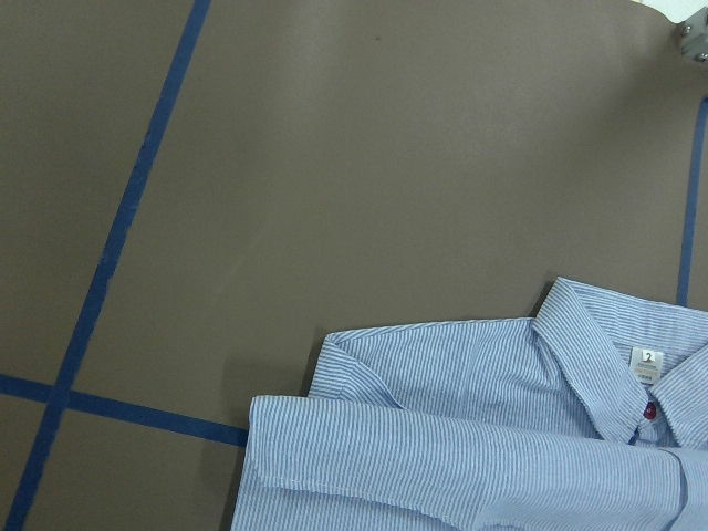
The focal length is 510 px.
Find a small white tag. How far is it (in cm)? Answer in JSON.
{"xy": [647, 362], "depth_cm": 37.1}
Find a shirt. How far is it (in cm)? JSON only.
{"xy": [551, 373], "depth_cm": 34.7}
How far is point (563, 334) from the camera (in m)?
0.349
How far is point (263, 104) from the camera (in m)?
0.337
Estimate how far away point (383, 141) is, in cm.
35.3
